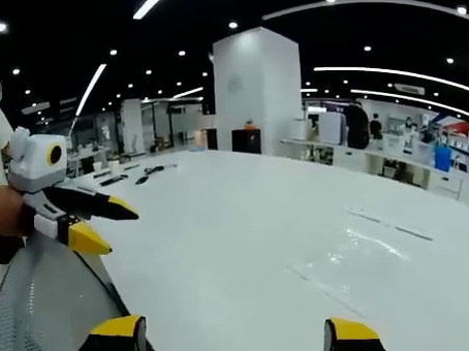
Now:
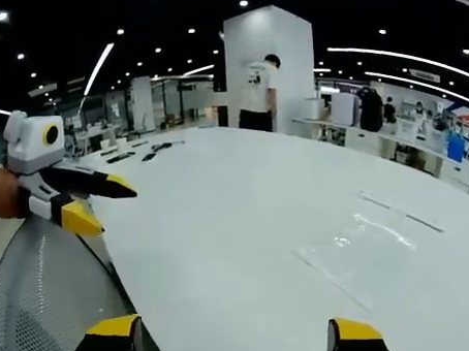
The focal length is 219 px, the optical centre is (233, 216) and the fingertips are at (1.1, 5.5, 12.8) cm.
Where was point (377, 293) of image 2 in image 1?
[371, 300]
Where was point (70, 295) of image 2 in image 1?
[74, 313]
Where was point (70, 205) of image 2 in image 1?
[77, 225]
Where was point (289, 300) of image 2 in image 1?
[287, 312]
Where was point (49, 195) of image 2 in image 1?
[54, 214]
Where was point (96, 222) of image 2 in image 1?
[104, 242]
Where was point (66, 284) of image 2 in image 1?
[70, 302]
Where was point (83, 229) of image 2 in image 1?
[90, 249]
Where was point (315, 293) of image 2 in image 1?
[312, 304]
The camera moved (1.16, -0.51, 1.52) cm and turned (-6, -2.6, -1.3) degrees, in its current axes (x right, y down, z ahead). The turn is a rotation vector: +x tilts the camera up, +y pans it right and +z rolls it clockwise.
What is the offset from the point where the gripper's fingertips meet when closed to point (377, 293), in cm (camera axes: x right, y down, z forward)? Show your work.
In image 1: (371, 300)
Lens distortion: too large to triangulate
Estimated depth: about 25.1 cm
Right of the camera: about 20.8 cm
Down from the camera: about 11.1 cm
Offset = (right, down, depth) - fingertips = (20.8, 11.1, 25.1) - (1.1, 5.5, 12.8) = (19.7, 5.6, 12.3) cm
Between the fingers? no
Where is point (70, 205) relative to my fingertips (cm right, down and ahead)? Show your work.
In image 1: (77, 225)
Lens distortion: too large to triangulate
Estimated depth: about 17.2 cm
Right of the camera: about -16.1 cm
Down from the camera: about -1.1 cm
Offset = (right, down, depth) - fingertips = (-16.1, -1.1, 17.2) - (1.1, 5.5, 12.8) = (-17.2, -6.6, 4.4) cm
Between the fingers? no
